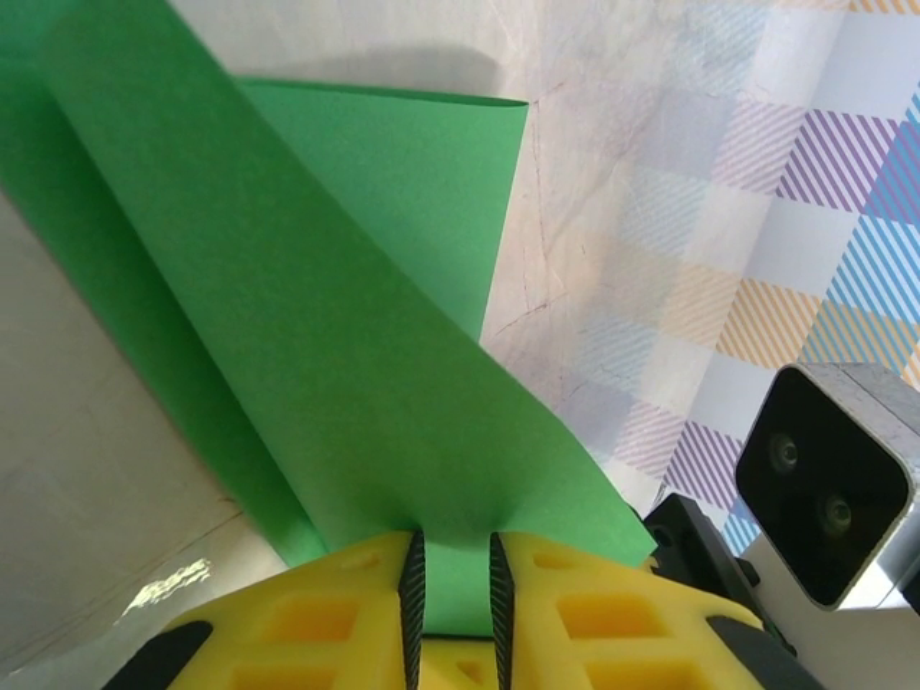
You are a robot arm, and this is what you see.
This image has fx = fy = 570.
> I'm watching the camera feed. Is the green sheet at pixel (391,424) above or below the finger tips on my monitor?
above
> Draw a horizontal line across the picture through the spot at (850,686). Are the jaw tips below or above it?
above
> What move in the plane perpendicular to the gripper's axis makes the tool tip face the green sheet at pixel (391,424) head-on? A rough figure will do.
left by 1 cm and up by 3 cm
